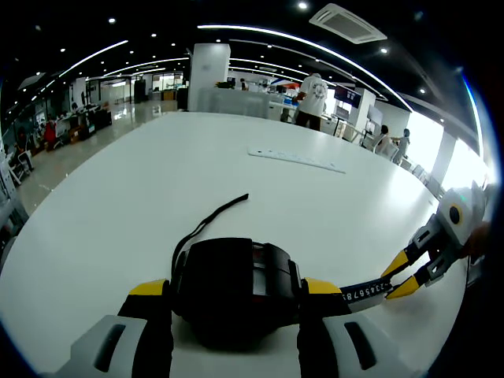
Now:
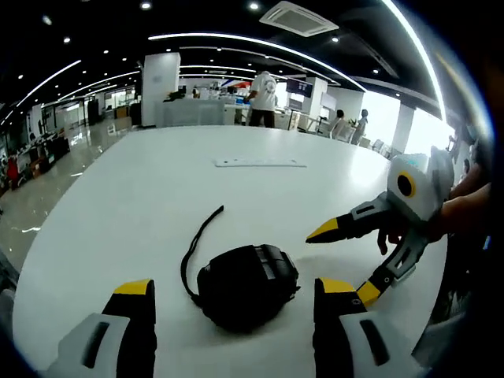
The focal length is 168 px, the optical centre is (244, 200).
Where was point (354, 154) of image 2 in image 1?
[394, 173]
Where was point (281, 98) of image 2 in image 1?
[329, 106]
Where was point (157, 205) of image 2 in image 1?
[178, 181]
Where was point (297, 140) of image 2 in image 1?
[338, 146]
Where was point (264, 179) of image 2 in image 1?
[297, 176]
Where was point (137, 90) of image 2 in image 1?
[185, 75]
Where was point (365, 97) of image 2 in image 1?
[411, 117]
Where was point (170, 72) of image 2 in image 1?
[219, 63]
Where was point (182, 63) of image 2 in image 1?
[232, 55]
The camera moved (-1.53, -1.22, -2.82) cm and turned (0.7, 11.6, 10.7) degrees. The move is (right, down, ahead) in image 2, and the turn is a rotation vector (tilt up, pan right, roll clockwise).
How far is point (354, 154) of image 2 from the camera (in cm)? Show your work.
Same point in image 1: (394, 173)
Lens distortion: too large to triangulate
Depth: about 84.7 cm
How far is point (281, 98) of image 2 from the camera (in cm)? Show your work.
Same point in image 1: (329, 106)
Lens distortion: too large to triangulate
Depth: about 458.3 cm
